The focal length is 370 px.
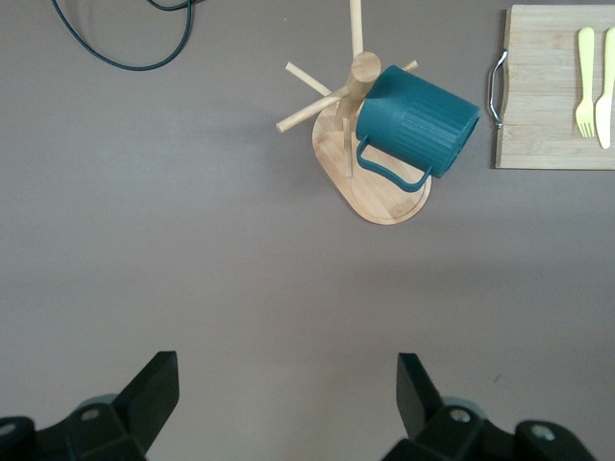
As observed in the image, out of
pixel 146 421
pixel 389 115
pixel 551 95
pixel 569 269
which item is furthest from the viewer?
pixel 569 269

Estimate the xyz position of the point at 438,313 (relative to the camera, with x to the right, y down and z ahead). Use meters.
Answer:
(0.217, 0.134, 0.629)

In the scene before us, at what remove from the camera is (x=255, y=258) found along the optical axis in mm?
620

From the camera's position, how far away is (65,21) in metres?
0.57

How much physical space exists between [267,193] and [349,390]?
1.208 ft

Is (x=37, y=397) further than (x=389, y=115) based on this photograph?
Yes

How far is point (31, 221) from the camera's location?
614mm

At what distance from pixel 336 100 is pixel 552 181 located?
17.55 inches

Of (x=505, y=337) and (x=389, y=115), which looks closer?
(x=389, y=115)

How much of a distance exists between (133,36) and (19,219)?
0.35 meters

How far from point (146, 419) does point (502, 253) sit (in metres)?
0.62

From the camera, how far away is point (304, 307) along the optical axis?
2.066ft

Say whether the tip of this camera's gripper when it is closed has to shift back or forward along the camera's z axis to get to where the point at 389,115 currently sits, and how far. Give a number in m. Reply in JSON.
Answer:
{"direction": "forward", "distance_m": 0.177}

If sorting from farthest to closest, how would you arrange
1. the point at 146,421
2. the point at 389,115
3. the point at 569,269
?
the point at 569,269
the point at 389,115
the point at 146,421

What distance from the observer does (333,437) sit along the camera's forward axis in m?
0.66

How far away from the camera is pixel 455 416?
104 millimetres

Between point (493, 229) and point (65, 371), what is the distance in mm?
772

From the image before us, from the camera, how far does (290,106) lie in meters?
0.59

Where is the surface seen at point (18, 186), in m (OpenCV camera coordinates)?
(-0.480, -0.079, 0.607)

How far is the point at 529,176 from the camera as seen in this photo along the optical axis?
0.60m

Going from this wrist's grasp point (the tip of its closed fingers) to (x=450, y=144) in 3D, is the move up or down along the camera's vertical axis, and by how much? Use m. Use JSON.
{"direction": "up", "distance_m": 0.143}

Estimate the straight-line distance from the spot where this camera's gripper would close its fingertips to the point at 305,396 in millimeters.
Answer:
534

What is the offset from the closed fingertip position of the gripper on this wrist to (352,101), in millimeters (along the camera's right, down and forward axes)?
(51, -192, 196)

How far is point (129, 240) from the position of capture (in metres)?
0.62

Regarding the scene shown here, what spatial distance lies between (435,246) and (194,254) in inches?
15.75

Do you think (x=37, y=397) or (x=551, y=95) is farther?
(x=37, y=397)

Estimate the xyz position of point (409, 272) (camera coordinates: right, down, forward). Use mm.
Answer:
(165, 63, 621)
